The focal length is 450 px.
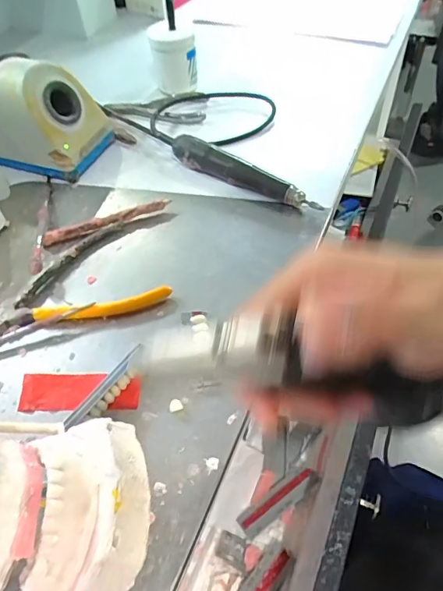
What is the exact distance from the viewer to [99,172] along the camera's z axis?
1.564ft

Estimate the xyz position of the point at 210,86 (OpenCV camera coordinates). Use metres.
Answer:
(-0.024, -0.478, 1.016)

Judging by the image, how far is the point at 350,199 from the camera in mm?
626

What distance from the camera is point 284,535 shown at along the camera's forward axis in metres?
0.396

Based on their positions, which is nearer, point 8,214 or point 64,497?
point 64,497

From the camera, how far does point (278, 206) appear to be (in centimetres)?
41.8

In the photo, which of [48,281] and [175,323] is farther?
[48,281]

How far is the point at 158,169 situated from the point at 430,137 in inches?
73.98

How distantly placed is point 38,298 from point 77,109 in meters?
0.209

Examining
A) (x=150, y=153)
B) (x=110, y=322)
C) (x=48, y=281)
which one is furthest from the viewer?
(x=150, y=153)

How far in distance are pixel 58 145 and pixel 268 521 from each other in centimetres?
40.5

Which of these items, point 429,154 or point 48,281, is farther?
point 429,154

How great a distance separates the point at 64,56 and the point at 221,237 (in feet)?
1.803

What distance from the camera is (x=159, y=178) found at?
1.530 feet

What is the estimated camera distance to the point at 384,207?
611mm

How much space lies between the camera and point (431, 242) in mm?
1584

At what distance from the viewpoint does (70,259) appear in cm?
38.5

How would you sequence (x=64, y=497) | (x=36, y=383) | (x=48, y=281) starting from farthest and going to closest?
(x=48, y=281) > (x=36, y=383) > (x=64, y=497)

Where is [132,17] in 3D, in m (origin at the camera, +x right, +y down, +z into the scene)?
(-0.154, -0.479, 0.766)

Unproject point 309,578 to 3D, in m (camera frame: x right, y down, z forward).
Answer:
(0.070, 0.225, 0.353)

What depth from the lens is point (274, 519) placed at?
1.317ft

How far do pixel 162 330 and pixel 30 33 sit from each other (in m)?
0.652

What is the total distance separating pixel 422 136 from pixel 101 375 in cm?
206.4
